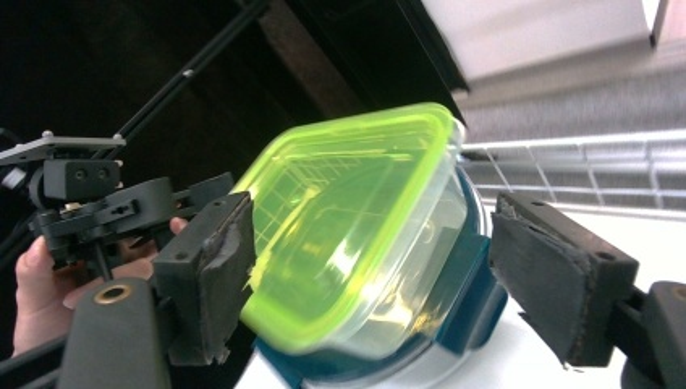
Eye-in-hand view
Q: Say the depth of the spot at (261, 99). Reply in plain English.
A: The depth of the spot at (261, 99) is 4.5 feet.
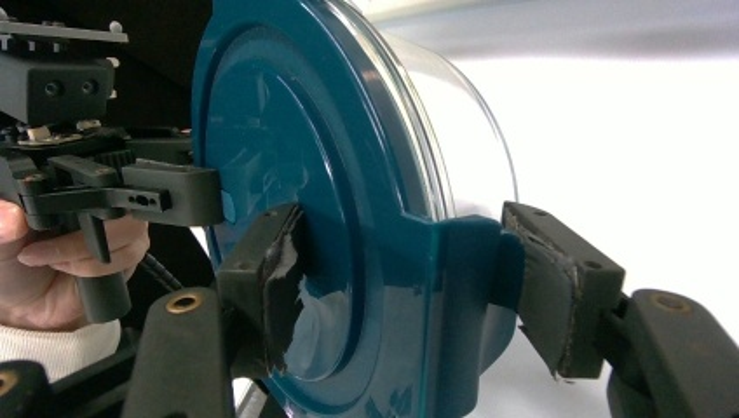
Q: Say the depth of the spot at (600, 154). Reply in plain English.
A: The depth of the spot at (600, 154) is 0.6 feet.
